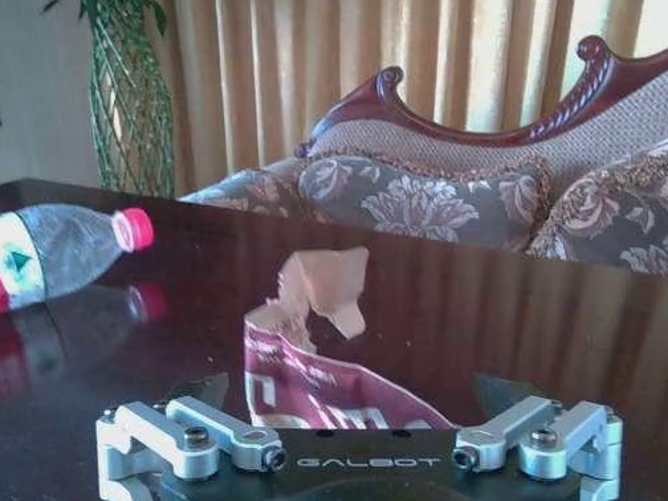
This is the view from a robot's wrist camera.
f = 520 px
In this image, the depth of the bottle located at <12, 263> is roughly 0.3 m.
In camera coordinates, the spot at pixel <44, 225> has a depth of 0.4 m.
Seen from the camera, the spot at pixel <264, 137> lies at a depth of 2.5 m.
